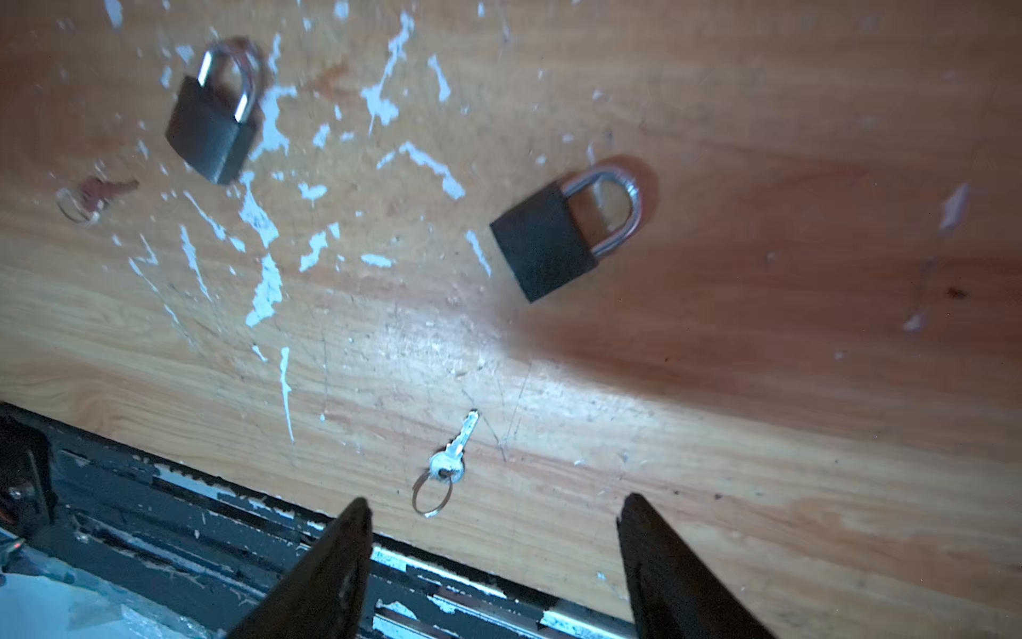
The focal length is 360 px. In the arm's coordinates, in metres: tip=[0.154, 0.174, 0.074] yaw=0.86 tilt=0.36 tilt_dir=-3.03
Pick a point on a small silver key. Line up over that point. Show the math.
Small silver key: at (445, 462)
Going straight down, the gripper lands at: (535, 401)
Offset right in the picture ≈ -0.042 m
Offset up in the picture ≈ -0.034 m
Picture right, in the arm's axes = (cos(yaw), sin(yaw)) = (cos(0.86), sin(0.86)) = (0.652, 0.758)
Picture up, in the arm's axes = (-sin(yaw), cos(yaw)) = (-0.758, 0.652)
Move = offset right × picture right + offset up × picture up = -0.042 × (0.652, 0.758) + (-0.034) × (-0.758, 0.652) = (-0.002, -0.054) m
Goal = tip + move = (0.154, 0.174) + (-0.002, -0.054) = (0.152, 0.120) m
Length of the move = √((-0.002)² + (-0.054)²) = 0.054 m
Lined up before moving (within 0.02 m)? 0.054 ≥ 0.02, so no
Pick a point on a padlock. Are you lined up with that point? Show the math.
Padlock: at (544, 247)
Going straight down, the gripper lands at: (535, 401)
Offset right in the picture ≈ 0.005 m
Offset up in the picture ≈ 0.062 m
Picture right, in the arm's axes = (cos(yaw), sin(yaw)) = (cos(0.86), sin(0.86)) = (0.652, 0.758)
Picture up, in the arm's axes = (-sin(yaw), cos(yaw)) = (-0.758, 0.652)
Move = offset right × picture right + offset up × picture up = 0.005 × (0.652, 0.758) + 0.062 × (-0.758, 0.652) = (-0.044, 0.044) m
Goal = tip + move = (0.154, 0.174) + (-0.044, 0.044) = (0.110, 0.218) m
Length of the move = √((-0.044)² + 0.044²) = 0.062 m
Lined up (within 0.02 m)? 0.062 ≥ 0.02, so no
